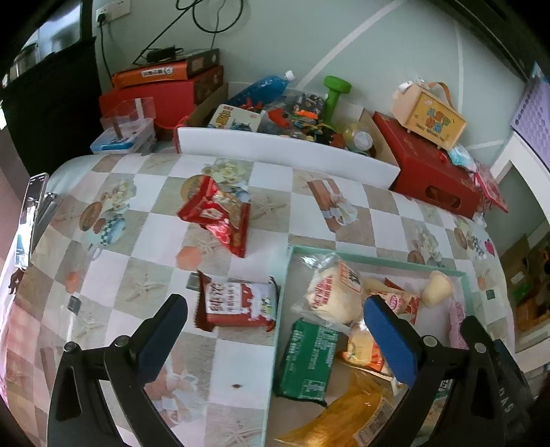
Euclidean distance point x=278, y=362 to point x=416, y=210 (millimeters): 340
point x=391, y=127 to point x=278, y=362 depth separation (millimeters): 278
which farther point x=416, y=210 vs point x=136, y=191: point x=416, y=210
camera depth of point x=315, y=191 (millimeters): 300
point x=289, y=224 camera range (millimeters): 265
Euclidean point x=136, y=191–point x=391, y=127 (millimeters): 579
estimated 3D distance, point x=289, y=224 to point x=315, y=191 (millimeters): 75
